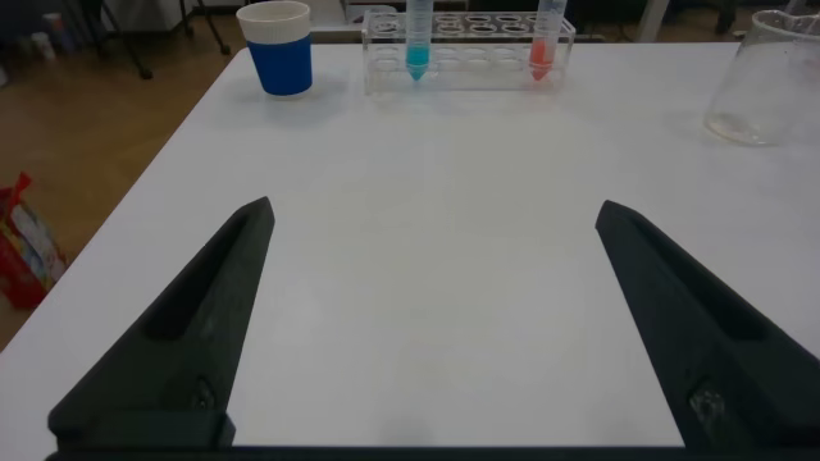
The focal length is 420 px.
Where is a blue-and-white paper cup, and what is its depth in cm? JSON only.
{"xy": [286, 65], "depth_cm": 45.1}
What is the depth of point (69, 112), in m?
1.986
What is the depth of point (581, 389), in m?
0.232
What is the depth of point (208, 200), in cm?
35.2
